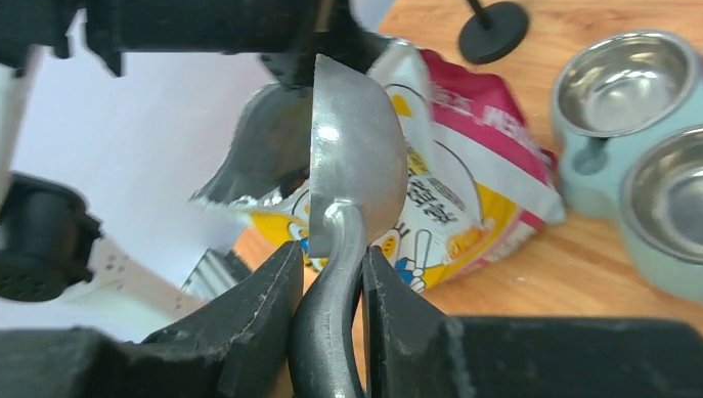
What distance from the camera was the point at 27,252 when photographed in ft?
1.166

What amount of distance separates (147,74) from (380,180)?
69.1 centimetres

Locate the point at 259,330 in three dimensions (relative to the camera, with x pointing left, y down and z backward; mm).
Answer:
(17, 25, -81)

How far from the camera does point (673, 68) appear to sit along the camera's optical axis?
0.435 m

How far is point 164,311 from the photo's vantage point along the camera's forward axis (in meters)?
0.487

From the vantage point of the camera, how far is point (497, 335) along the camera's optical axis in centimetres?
3.4

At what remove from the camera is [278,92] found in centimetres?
30.8

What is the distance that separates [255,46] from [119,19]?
7.9 centimetres

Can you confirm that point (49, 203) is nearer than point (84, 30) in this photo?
No

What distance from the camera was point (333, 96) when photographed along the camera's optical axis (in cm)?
17.1

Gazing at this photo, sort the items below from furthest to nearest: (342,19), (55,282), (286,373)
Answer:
(55,282)
(342,19)
(286,373)

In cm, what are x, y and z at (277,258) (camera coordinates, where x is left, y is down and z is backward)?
(2.2, 1.7, -12.9)

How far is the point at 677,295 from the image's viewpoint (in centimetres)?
37.2

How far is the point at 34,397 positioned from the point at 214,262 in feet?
2.885

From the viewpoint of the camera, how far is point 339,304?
11.4cm

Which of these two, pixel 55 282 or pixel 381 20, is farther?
pixel 381 20

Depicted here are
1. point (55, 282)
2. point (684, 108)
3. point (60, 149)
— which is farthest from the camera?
point (60, 149)

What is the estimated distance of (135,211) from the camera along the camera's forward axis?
0.790 metres

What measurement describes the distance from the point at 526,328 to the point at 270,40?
275 mm

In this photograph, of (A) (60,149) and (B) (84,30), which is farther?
(A) (60,149)

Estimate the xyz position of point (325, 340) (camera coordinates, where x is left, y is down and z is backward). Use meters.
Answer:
(0.006, 0.034, -0.105)

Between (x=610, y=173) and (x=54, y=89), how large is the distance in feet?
2.473

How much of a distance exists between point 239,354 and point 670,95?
0.505 m
